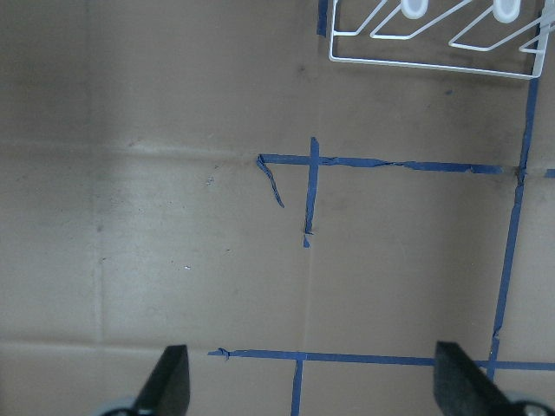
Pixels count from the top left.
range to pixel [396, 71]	44.3cm
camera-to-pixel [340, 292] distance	48.6cm
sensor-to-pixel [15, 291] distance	48.7cm
